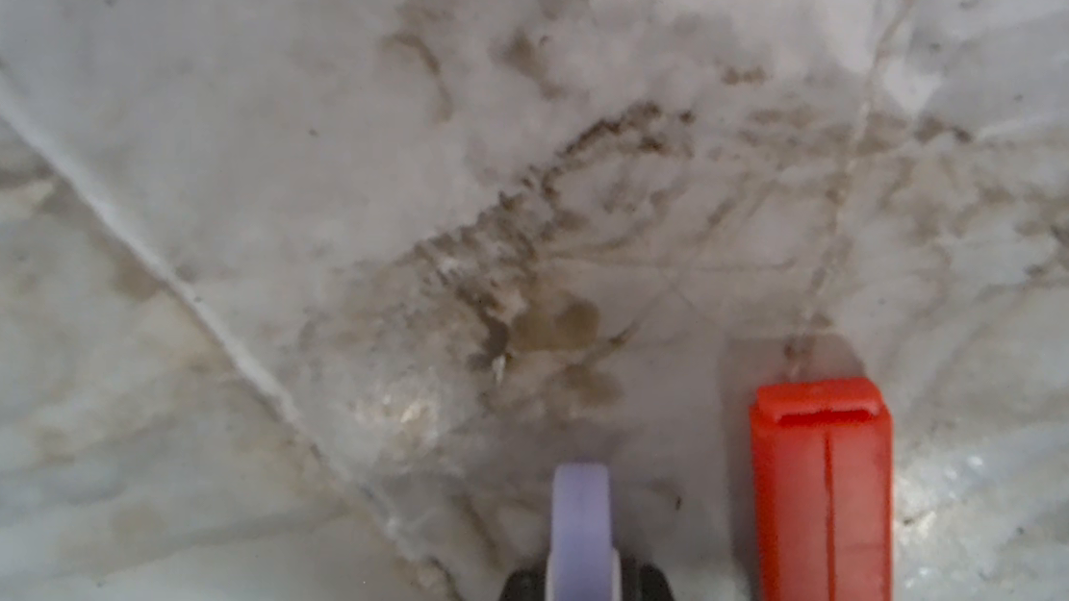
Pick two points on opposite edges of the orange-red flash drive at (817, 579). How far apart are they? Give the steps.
True size ≈ 1.7 cm
Edges: (762, 582), (891, 577)
Apparent size = sqrt((891 - 762)^2 + (582 - 577)^2) = 129 px
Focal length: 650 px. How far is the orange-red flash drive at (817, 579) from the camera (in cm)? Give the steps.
Distance = focal length * true size / apparent size = 650 * 1.7 / 129 = 8.6 cm
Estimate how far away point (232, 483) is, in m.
0.096
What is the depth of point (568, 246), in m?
0.084
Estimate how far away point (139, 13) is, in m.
0.081
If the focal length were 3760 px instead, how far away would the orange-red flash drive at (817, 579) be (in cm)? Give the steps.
Distance = focal length * true size / apparent size = 3760 * 1.7 / 129 = 49.6 cm
